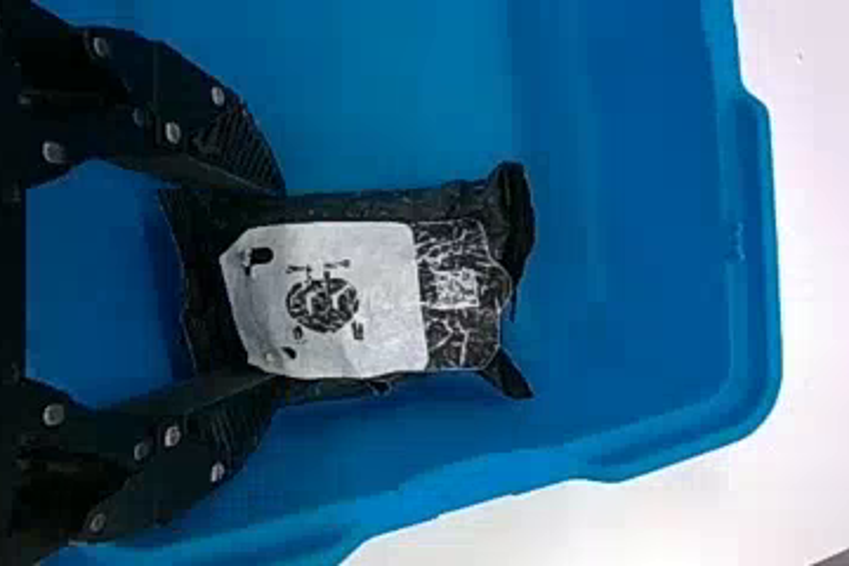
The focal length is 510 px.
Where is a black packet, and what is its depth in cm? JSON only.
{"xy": [468, 218], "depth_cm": 18.2}
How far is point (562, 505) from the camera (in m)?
0.235
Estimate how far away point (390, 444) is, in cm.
16.4
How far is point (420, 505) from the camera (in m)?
0.142
